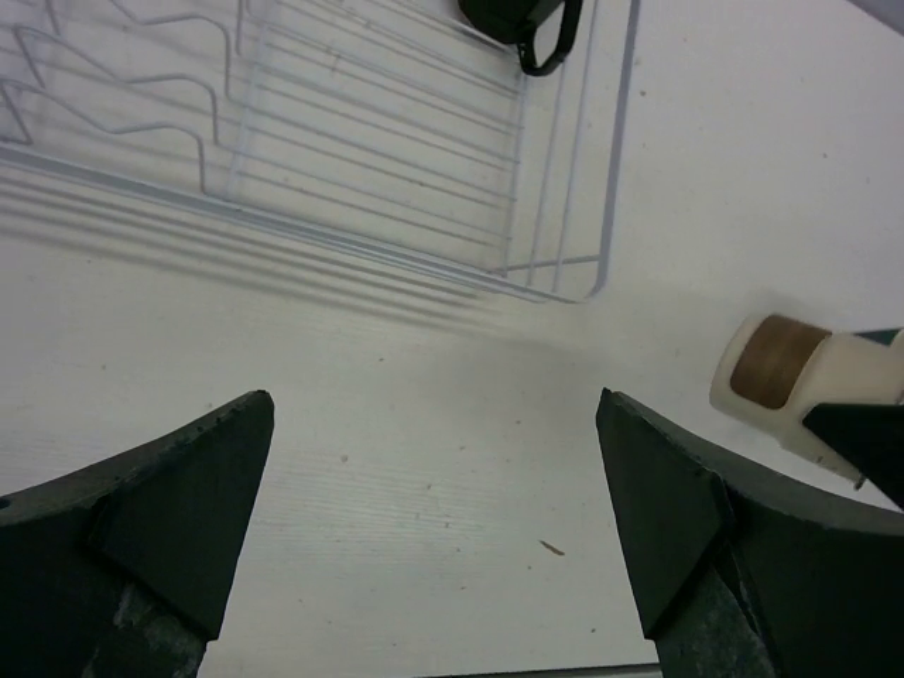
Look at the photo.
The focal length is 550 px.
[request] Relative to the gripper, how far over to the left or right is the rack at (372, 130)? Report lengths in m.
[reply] Left by 0.053 m.
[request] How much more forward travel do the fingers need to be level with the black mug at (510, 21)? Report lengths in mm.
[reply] Approximately 359 mm.
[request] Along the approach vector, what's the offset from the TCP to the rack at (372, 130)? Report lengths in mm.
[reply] Approximately 291 mm.
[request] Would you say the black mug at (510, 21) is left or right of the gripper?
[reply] Right.
